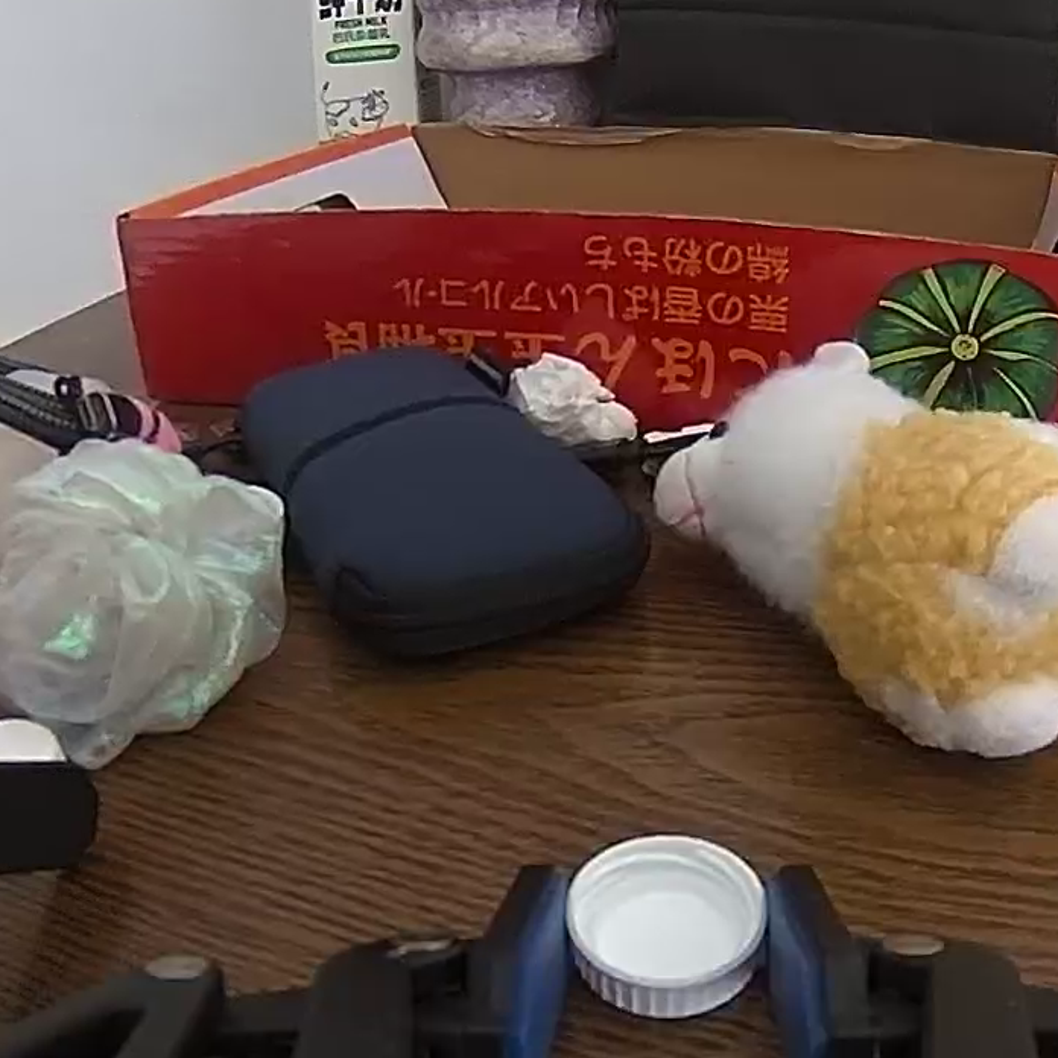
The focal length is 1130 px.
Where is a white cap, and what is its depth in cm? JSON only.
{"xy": [666, 924], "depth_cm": 14.7}
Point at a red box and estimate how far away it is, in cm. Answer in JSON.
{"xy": [605, 306], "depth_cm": 30.9}
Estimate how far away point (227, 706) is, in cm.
21.7
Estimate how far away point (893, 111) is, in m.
0.56
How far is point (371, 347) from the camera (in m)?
0.34
